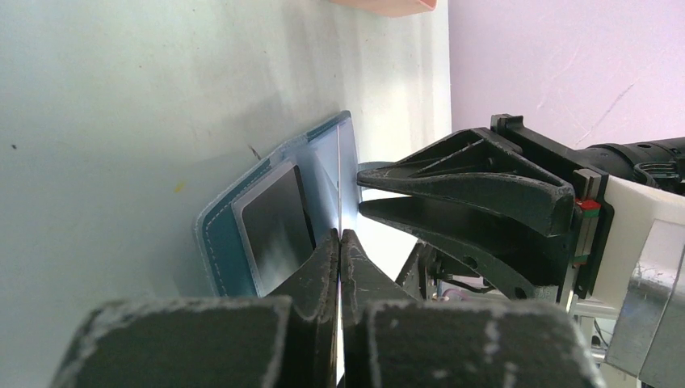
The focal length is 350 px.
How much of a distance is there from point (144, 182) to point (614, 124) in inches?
31.01

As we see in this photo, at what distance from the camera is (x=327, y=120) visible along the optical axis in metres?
0.212

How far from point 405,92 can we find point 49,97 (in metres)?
0.340

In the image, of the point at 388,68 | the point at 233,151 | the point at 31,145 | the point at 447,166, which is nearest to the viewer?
the point at 31,145

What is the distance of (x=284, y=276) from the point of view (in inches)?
6.28

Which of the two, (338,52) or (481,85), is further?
(481,85)

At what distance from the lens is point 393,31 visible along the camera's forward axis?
1.118 ft

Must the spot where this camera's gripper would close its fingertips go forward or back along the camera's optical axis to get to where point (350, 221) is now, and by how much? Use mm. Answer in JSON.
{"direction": "forward", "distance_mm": 78}

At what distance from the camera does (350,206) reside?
0.742ft

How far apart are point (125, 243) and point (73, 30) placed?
59 mm

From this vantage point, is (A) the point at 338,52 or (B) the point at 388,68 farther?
(B) the point at 388,68

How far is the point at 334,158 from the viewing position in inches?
8.16

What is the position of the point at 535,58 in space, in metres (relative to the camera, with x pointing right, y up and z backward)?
(0.367, 0.261, -0.658)

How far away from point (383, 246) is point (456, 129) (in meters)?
0.524

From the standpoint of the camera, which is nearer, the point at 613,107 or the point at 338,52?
the point at 338,52

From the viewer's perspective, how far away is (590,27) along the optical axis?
0.611 m

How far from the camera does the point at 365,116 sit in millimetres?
275

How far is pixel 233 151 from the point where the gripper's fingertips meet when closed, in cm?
5.7

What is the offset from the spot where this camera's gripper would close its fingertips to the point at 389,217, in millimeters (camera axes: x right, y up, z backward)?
(30, 4, -71)

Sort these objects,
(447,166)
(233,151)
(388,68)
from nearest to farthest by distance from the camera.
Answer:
(233,151), (447,166), (388,68)

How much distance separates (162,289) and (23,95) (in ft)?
0.215

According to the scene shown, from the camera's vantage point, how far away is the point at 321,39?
208mm

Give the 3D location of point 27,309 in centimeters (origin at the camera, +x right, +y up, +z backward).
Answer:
(-7.5, -2.7, -8.1)

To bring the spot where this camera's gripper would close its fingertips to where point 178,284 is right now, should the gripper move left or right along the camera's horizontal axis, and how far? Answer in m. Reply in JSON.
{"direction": "left", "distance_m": 0.055}

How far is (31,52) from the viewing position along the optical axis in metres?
0.081

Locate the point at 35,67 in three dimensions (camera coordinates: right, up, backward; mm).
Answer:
(-74, 30, -82)

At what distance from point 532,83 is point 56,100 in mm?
760
